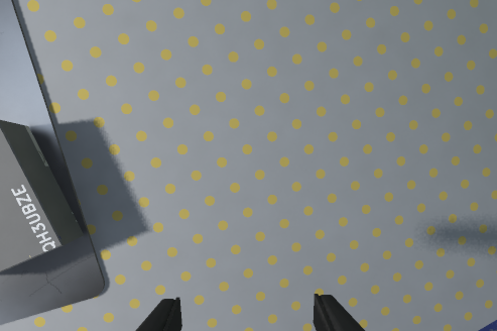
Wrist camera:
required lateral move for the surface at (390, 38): Right.
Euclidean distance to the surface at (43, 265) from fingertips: 17.2cm.
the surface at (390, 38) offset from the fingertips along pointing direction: 13.8cm.
